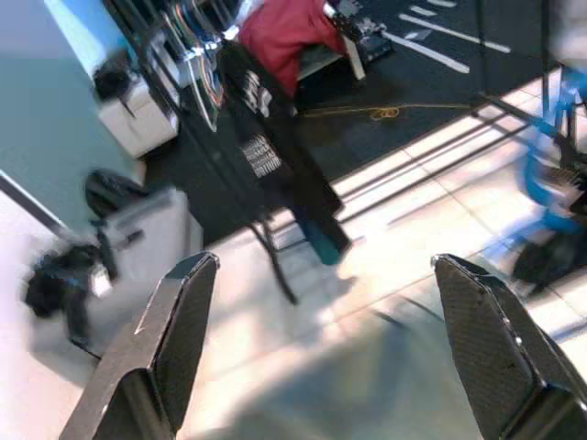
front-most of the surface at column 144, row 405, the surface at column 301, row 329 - the surface at column 144, row 405
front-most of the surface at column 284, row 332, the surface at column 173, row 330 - the surface at column 173, row 330
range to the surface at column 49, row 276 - 102.3cm
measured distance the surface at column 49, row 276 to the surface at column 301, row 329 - 71.9cm
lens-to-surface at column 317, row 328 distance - 108.0cm
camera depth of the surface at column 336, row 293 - 113.9cm
